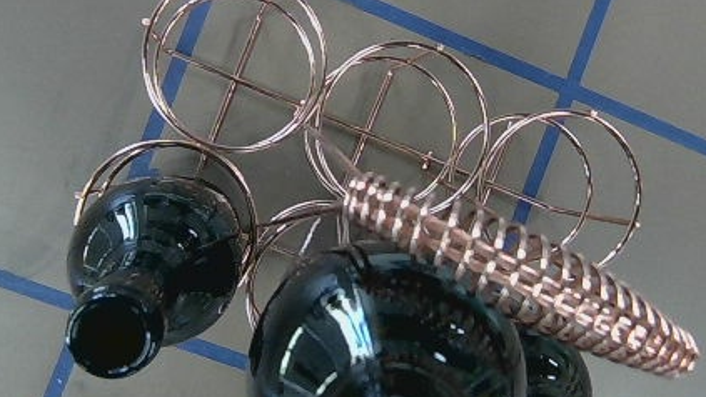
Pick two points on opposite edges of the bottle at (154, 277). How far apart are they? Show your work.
Actual span ≈ 6.8 cm
Endpoints: (68, 276), (237, 279)
Span in the image = √((237 - 68)² + (279 - 276)²) = 169 px
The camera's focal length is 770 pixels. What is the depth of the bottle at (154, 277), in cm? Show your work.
Distance from the camera = focal length · actual span / span in the image = 770 · 6.8 / 169 = 31.0 cm
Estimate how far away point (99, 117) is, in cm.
46.7
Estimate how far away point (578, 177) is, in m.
0.505
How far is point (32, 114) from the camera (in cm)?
46.2
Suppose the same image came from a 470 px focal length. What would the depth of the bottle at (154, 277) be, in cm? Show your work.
Distance from the camera = focal length · actual span / span in the image = 470 · 6.8 / 169 = 18.9 cm
